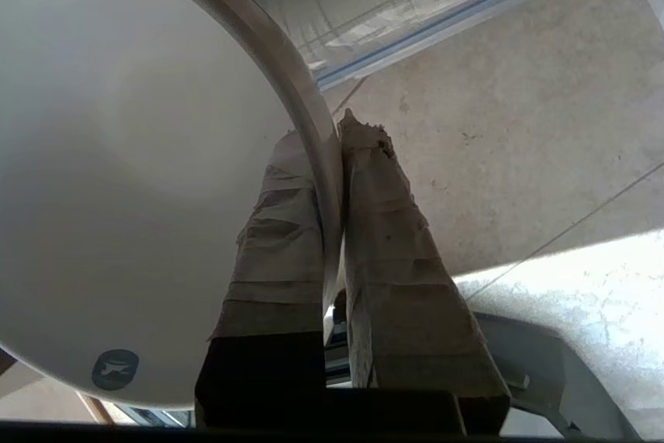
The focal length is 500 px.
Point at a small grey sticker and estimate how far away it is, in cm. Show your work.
Pixel: (115, 368)
Endpoints: (97, 360), (132, 378)
Apparent span = √((132 - 97)² + (378 - 360)²) = 39 px
Real span ≈ 1.2 cm
Distance from the camera = focal length · real span / apparent span = 500 · 1.2 / 39 = 15.4 cm
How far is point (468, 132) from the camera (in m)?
0.67
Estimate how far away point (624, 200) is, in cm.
62.1
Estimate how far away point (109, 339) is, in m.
0.15
